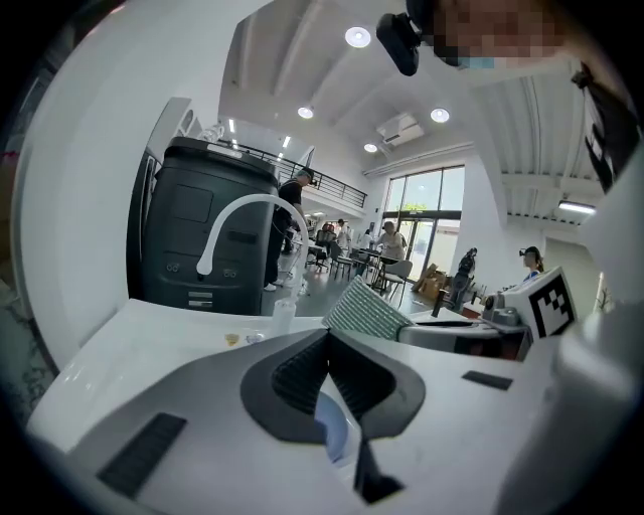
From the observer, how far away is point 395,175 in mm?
5253

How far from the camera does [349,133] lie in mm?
4881

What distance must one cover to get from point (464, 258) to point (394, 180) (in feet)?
13.91

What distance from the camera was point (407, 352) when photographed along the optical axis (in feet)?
0.22

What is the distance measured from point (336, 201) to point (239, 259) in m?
5.96

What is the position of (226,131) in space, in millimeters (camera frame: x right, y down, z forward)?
(-3268, -4174, 3643)

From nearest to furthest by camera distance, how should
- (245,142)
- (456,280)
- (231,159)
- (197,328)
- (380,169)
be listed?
(197,328), (231,159), (456,280), (245,142), (380,169)

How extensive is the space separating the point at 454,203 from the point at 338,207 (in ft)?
13.61

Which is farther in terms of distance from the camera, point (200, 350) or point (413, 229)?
point (413, 229)

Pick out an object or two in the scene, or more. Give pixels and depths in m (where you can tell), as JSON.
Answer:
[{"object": "plate", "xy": [332, 427]}, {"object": "scrubber", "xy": [367, 313], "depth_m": 0.181}]

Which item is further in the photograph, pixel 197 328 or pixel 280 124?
pixel 280 124

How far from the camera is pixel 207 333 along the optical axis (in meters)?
0.30

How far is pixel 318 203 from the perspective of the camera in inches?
231.51

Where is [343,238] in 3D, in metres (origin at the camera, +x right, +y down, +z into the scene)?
(0.518, -0.519, 4.324)

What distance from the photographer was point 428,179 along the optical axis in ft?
13.92

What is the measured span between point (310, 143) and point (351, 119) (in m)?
1.71

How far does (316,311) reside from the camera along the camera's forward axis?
1.73 meters

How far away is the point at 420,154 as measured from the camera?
3.69 metres
